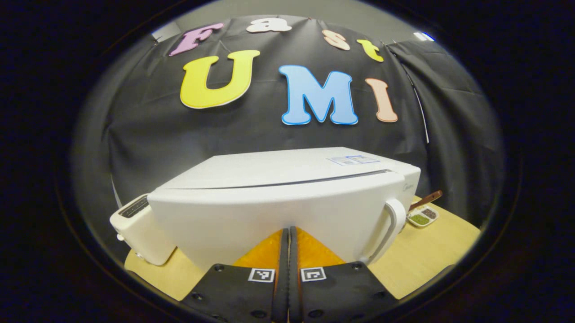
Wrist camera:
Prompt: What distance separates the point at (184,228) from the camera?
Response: 5.0 in.

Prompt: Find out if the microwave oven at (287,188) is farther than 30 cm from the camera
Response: No.

